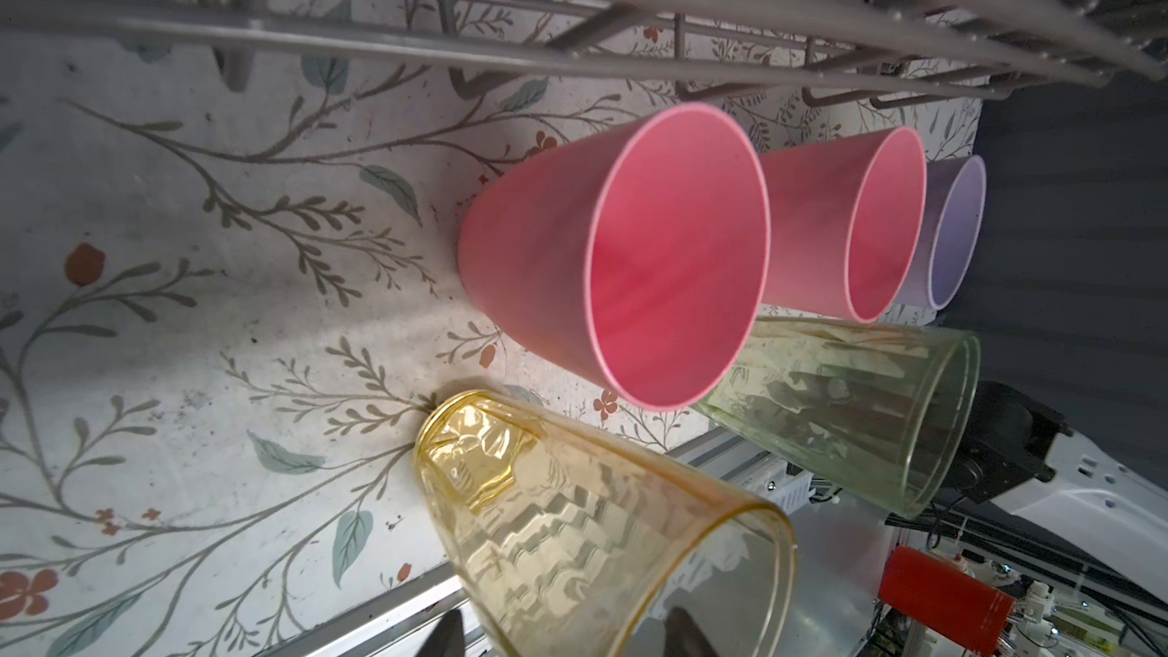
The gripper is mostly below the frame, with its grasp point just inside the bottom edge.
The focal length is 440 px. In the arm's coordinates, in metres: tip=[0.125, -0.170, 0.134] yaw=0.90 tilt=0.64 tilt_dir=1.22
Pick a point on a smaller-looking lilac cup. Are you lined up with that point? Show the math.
Smaller-looking lilac cup: at (956, 178)
Where the gripper would land if lowered straight down: (560, 638)
Gap right in the image ≈ 0.264 m
Gap up in the image ≈ 0.110 m
Image right, in the arm's axes = (cos(yaw), sin(yaw)) = (cos(0.90), sin(0.90)) = (0.622, 0.783)
Image up, in the arm's axes = (-sin(yaw), cos(yaw)) = (-0.783, 0.622)
Move = gap right · image right + gap up · image up = 0.264 · (0.622, 0.783) + 0.110 · (-0.783, 0.622) = (0.078, 0.275) m
Goal = tip + move = (0.125, -0.170) + (0.078, 0.275) = (0.203, 0.105) m
Distance to move = √(0.078² + 0.275²) = 0.286 m
Lined up (within 0.02 m)? 0.286 ≥ 0.02, so no
